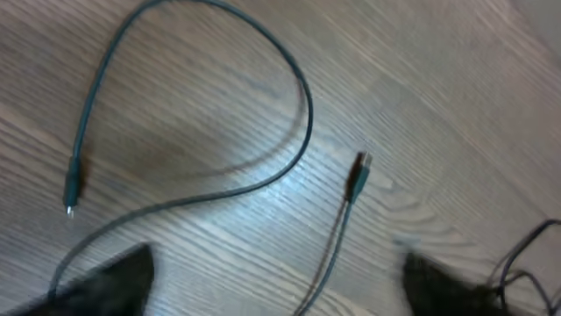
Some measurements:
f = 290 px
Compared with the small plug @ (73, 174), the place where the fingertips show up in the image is lower.
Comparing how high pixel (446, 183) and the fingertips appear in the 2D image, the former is higher.
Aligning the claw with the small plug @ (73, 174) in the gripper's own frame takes 14.8 cm to the left and 2.6 cm down.
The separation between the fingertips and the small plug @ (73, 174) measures 18.4 cm.
